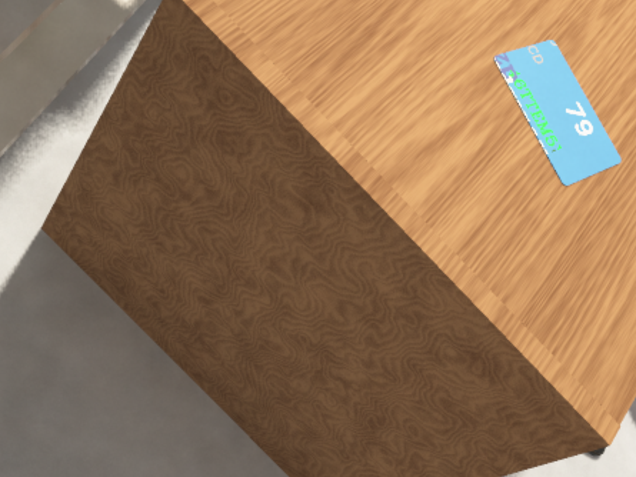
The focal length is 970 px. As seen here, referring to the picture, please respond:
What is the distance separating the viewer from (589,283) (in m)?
0.518

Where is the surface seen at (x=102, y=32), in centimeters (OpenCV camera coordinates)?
(-17.5, -16.9, 80.2)

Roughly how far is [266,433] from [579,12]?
1.222ft

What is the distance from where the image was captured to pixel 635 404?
3.017ft

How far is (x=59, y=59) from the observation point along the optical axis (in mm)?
777

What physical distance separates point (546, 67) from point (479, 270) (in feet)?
0.493

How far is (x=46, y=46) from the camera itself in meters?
0.776

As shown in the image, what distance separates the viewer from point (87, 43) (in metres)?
0.793

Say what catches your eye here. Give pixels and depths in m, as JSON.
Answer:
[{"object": "card", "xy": [558, 112], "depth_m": 0.555}]

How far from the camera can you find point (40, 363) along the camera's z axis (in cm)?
70.1

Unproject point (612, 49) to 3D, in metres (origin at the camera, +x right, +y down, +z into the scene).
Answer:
(0.187, -0.120, 0.599)

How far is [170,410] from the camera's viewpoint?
0.727m

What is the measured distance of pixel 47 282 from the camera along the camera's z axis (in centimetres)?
72.4
